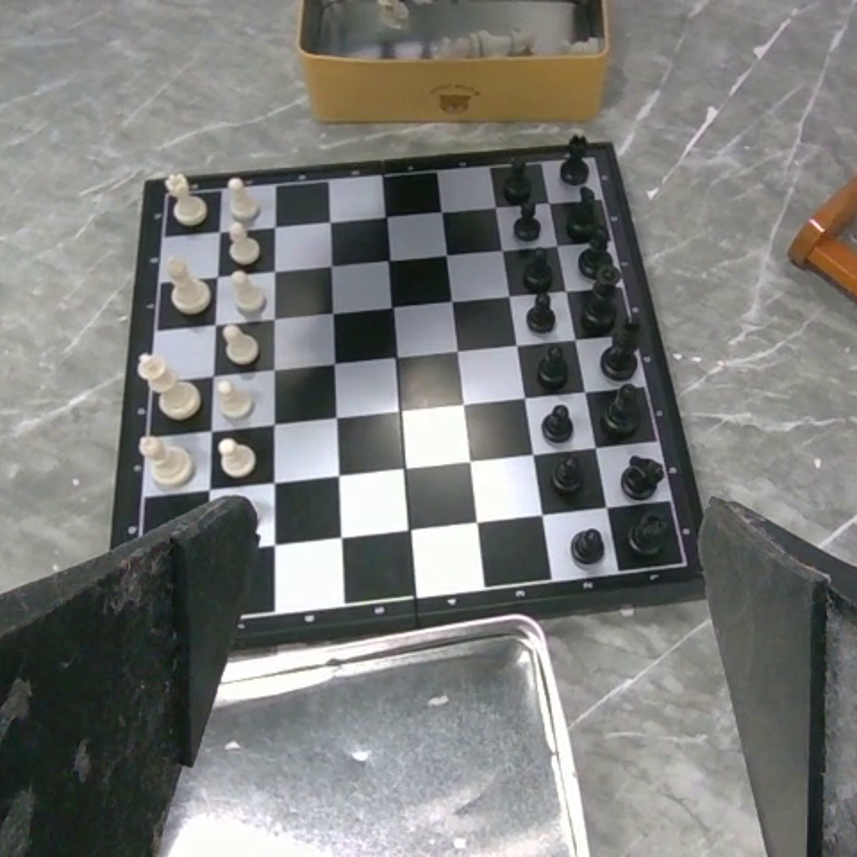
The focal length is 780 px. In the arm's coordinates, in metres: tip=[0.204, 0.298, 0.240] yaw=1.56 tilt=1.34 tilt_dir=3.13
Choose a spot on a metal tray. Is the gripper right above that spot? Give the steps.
Metal tray: pixel (388, 741)
Going straight down, the gripper lands at: (487, 690)
Offset right in the picture ≈ -0.044 m
Offset up in the picture ≈ -0.022 m
Picture right, in the arm's axes = (cos(yaw), sin(yaw)) = (cos(1.56), sin(1.56)) = (0.011, 1.000)
Picture up, in the arm's axes = (-sin(yaw), cos(yaw)) = (-1.000, 0.011)
Move = offset right × picture right + offset up × picture up = -0.044 × (0.011, 1.000) + (-0.022) × (-1.000, 0.011) = (0.022, -0.044) m
Target = tip + move = (0.204, 0.298) + (0.022, -0.044) = (0.226, 0.254) m
Distance to move = √(0.022² + (-0.044)²) = 0.049 m
Lined up (within 0.02 m)? 0.049 ≥ 0.02, so no
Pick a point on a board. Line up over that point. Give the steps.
Board: pixel (420, 525)
Going straight down, the gripper lands at: (487, 690)
Offset right in the picture ≈ -0.034 m
Offset up in the picture ≈ 0.073 m
Picture right, in the arm's axes = (cos(yaw), sin(yaw)) = (cos(1.56), sin(1.56)) = (0.011, 1.000)
Picture up, in the arm's axes = (-sin(yaw), cos(yaw)) = (-1.000, 0.011)
Move = offset right × picture right + offset up × picture up = -0.034 × (0.011, 1.000) + 0.073 × (-1.000, 0.011) = (-0.073, -0.033) m
Target = tip + move = (0.204, 0.298) + (-0.073, -0.033) = (0.131, 0.265) m
Distance to move = √((-0.073)² + (-0.033)²) = 0.080 m
Lined up before moving (within 0.02 m)? 0.080 ≥ 0.02, so no
